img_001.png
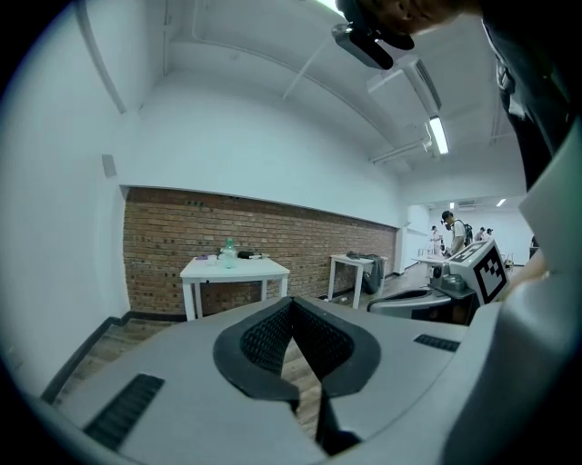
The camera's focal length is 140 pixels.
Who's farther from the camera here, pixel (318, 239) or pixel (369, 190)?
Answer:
Pixel (369, 190), I'd say.
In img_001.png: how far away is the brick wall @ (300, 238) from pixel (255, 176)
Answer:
Roughly 1.00 meters in a straight line.
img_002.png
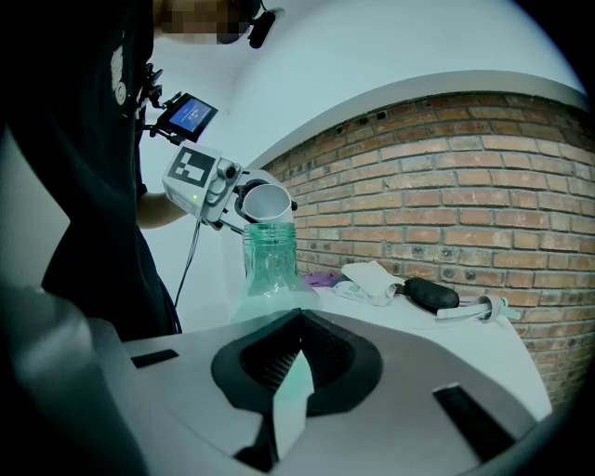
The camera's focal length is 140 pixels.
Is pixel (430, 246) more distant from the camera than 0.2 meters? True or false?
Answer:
true
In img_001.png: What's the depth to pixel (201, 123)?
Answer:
Depth: 1.12 meters.
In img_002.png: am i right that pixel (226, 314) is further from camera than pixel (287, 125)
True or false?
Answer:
false
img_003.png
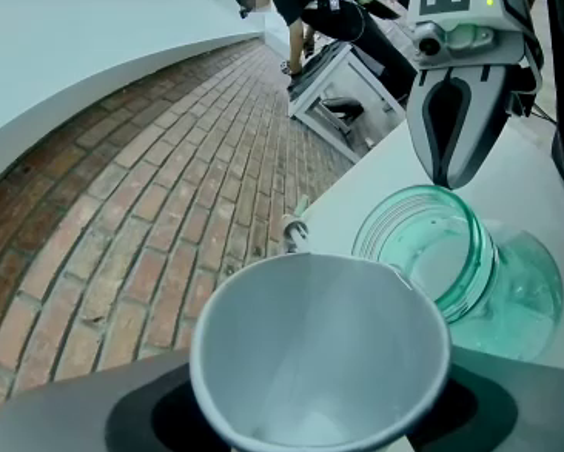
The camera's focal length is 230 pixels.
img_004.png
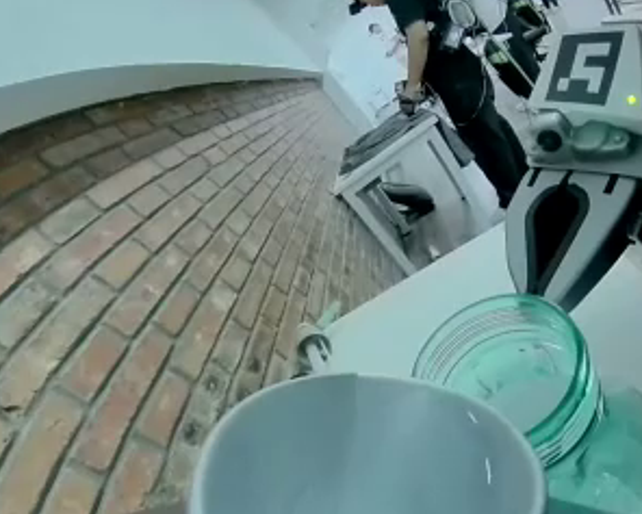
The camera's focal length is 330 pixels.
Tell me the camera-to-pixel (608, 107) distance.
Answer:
About 0.15 meters from the camera.
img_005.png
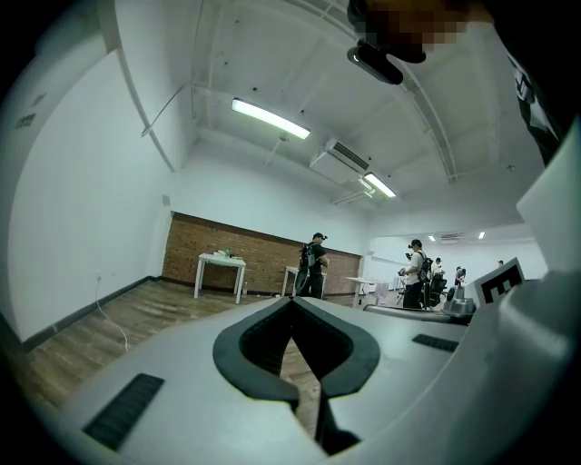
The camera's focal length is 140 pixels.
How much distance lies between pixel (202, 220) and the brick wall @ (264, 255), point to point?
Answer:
Roughly 1.59 meters in a straight line.
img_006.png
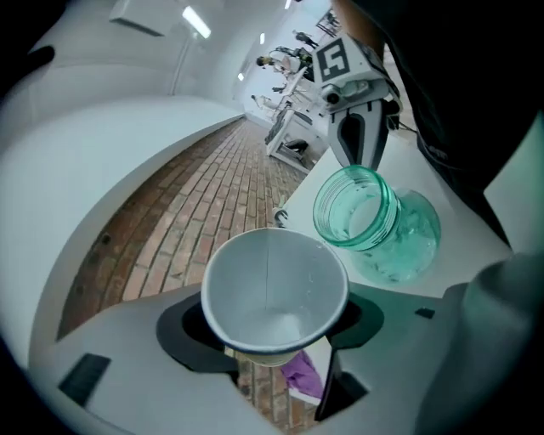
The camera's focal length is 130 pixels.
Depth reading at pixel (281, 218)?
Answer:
Maybe 0.60 meters.
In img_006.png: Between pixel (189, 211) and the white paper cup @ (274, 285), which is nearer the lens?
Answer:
That would be the white paper cup @ (274, 285).
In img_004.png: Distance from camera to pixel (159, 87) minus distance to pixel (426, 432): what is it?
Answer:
Around 0.77 meters deeper.
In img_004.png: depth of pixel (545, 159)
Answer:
I'd say 0.20 meters.
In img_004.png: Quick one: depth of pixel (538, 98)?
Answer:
Estimated at 0.19 meters.
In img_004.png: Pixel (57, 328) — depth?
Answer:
About 0.38 meters.
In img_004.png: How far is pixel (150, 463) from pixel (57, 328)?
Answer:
approx 0.22 meters
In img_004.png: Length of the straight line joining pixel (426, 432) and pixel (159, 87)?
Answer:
That's roughly 1.05 meters.
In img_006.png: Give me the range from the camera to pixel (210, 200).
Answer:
Depth: 0.61 meters.
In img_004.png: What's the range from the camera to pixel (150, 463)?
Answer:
It's roughly 0.35 meters from the lens.
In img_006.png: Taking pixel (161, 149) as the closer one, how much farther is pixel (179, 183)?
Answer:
Close to 0.12 meters.
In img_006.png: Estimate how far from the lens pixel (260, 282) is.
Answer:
It's about 0.10 meters away.
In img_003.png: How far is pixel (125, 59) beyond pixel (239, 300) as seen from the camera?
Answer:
It's 0.45 meters deeper.
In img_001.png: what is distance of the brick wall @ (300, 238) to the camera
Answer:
Estimated at 1.90 meters.
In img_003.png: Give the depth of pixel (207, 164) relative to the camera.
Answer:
About 0.74 meters.
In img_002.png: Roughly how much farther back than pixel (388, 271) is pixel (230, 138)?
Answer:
About 0.65 meters further away.
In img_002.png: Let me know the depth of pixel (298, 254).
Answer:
Maybe 0.77 meters.
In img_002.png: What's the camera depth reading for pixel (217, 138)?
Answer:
About 1.15 meters.
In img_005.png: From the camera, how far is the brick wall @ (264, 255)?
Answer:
The depth is 3.15 meters.
